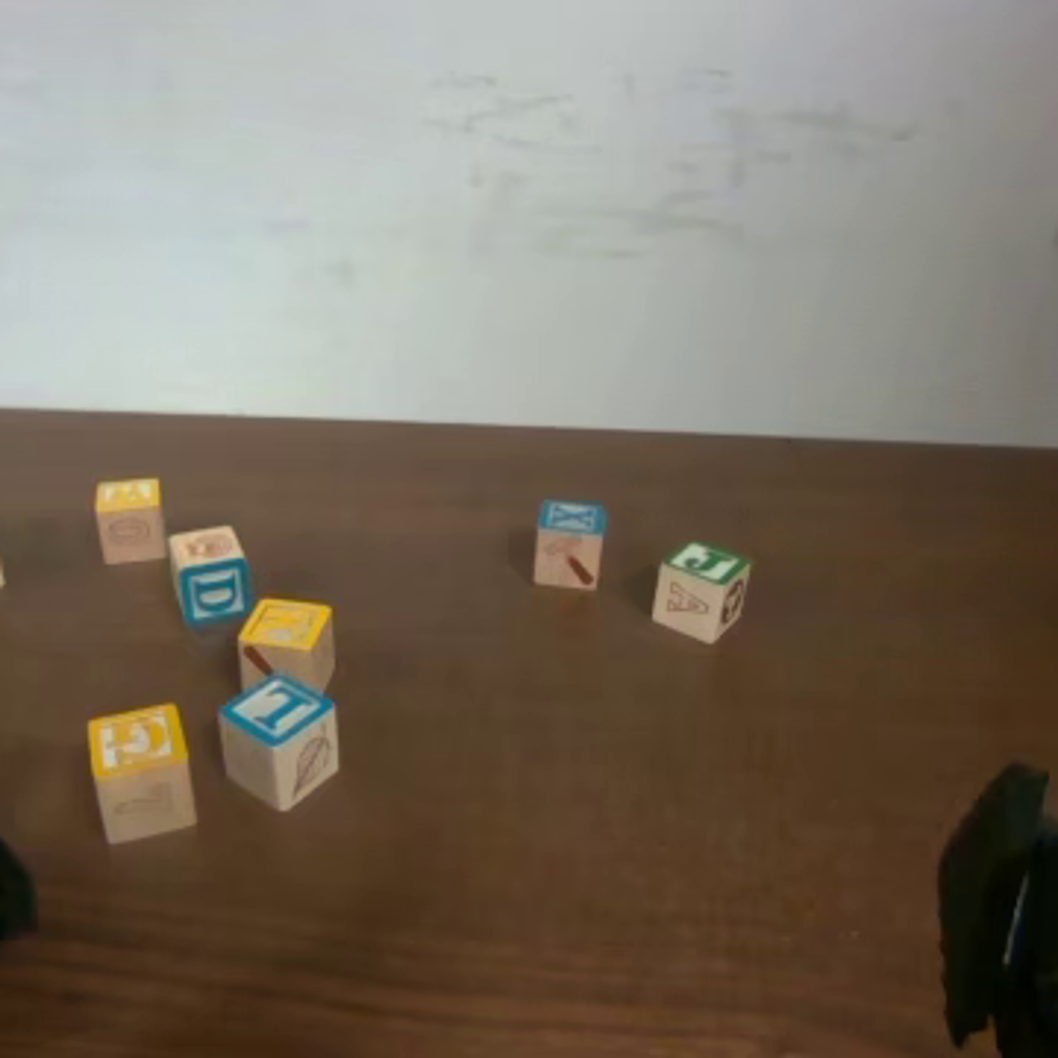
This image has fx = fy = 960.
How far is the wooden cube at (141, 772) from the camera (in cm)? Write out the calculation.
Physical size ≈ 4.2 cm
Edges: (129, 711), (154, 832)
Apparent size = √((154 − 129)² + (832 − 711)²) = 124 px
Depth = focal length × physical size ÷ apparent size = 960 × 4.2 ÷ 124 = 32.5 cm
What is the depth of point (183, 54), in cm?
54.3
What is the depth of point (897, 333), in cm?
58.9
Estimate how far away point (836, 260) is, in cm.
57.0
